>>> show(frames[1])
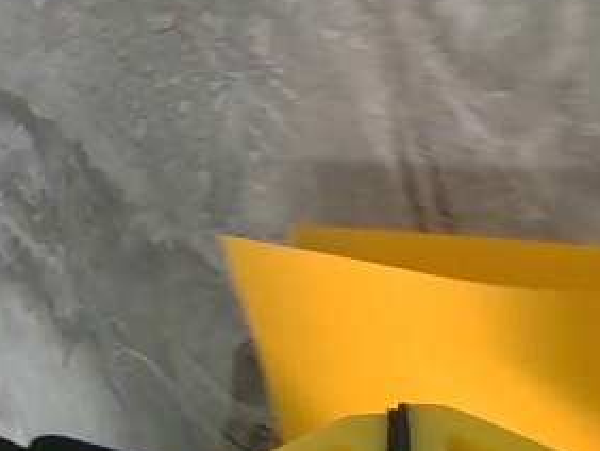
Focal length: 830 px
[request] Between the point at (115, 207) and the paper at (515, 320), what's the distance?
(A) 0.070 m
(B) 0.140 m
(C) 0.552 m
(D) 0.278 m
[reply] B
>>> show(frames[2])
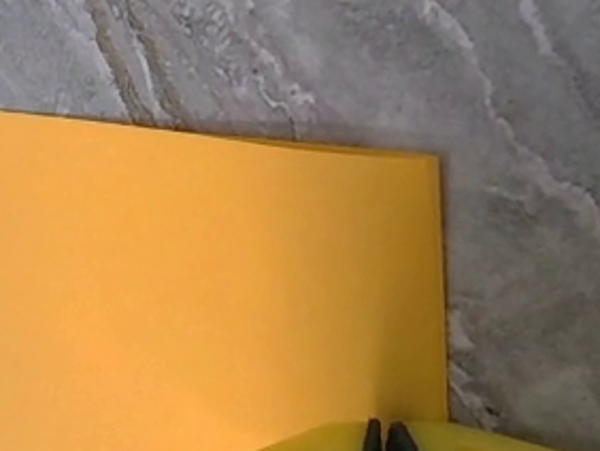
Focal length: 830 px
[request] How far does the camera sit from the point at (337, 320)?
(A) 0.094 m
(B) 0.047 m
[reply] A
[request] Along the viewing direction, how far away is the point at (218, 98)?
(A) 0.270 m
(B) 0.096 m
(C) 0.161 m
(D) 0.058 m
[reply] B
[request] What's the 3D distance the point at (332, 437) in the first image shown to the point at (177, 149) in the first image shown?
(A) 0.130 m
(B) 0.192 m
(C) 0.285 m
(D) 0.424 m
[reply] A
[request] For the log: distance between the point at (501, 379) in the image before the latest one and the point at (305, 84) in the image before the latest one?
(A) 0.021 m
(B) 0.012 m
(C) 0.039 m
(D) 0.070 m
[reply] D
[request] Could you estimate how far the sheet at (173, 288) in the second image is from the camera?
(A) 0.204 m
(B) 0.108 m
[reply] B
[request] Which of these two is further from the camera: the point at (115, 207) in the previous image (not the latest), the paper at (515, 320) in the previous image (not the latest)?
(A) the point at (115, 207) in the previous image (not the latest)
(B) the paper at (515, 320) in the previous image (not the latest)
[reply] A
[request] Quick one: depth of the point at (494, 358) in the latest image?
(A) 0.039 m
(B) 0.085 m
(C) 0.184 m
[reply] B
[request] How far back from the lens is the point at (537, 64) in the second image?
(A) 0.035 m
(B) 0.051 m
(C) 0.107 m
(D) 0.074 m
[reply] D
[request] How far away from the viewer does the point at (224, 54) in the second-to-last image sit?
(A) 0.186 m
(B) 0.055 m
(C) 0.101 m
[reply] A
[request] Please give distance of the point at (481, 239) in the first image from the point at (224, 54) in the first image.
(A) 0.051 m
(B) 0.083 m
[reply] B
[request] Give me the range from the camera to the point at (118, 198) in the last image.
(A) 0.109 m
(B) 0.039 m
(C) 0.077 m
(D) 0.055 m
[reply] A
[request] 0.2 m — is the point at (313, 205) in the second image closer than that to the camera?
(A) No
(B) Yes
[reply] B
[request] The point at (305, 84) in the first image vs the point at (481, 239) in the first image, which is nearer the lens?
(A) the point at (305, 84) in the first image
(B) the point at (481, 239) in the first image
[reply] B
